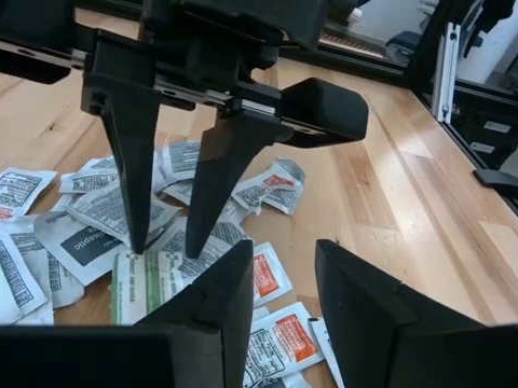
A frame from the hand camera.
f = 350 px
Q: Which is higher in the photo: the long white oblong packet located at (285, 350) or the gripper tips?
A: The gripper tips.
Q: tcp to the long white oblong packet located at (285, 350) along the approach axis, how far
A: 1.4 in.
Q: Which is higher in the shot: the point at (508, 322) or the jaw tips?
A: The jaw tips.
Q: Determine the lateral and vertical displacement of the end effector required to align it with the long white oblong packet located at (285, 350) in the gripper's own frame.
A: Right 0.2 in, down 2.8 in.
